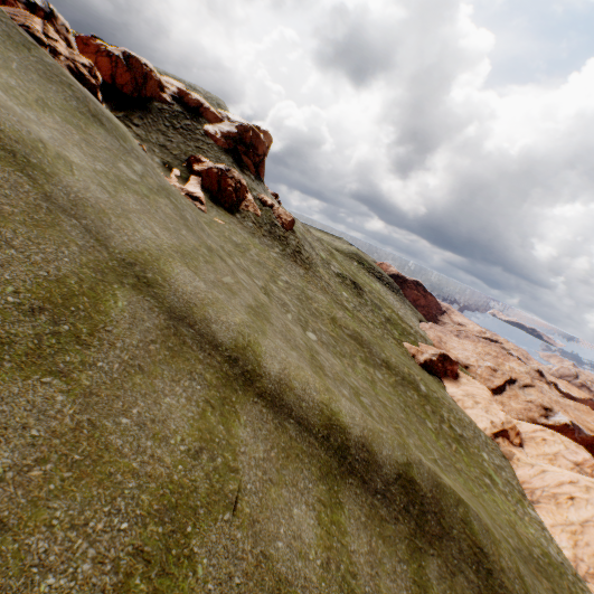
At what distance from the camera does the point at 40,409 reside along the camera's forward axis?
4.70m

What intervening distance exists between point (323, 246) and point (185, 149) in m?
33.0

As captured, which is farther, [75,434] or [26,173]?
[26,173]

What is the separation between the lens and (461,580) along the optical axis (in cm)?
987

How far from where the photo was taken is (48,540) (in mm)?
3847

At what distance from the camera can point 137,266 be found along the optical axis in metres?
8.44

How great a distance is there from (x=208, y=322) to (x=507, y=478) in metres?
31.5

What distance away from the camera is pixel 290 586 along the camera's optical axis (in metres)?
5.71

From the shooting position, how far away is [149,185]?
50.0 ft

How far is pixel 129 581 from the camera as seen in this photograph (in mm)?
4156

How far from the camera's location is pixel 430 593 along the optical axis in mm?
8702

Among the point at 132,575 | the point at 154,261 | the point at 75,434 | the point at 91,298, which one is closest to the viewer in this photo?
the point at 132,575

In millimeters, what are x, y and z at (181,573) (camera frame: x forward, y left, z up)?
(4620, 1398, -3377)

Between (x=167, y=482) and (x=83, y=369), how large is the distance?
208cm

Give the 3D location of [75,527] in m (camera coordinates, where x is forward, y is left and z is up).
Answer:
(4.10, 2.38, -2.47)

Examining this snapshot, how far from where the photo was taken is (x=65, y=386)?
5183 mm

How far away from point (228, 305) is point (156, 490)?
6.19 meters

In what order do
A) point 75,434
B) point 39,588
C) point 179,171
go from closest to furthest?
point 39,588 → point 75,434 → point 179,171

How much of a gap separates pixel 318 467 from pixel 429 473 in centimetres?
558

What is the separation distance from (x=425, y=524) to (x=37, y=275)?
36.8 ft

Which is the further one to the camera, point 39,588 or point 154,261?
point 154,261

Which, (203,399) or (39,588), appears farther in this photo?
(203,399)

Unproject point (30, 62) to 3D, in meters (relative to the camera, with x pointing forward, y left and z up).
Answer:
(13.35, 9.74, 8.66)
